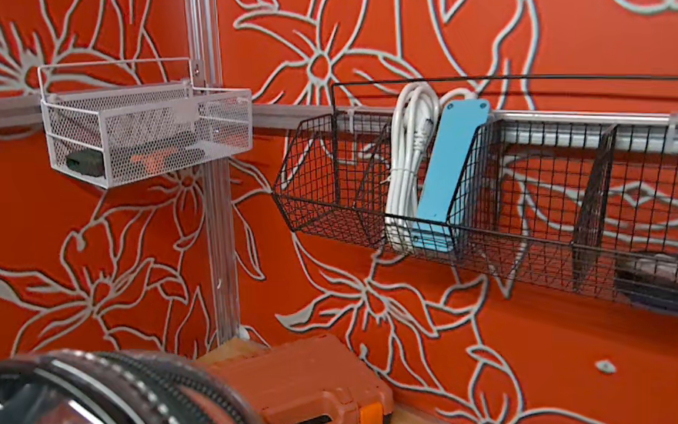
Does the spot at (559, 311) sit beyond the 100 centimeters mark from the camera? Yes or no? no
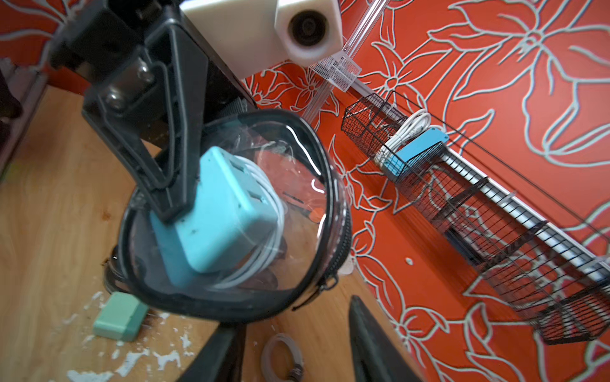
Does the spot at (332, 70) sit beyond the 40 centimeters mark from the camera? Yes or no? yes
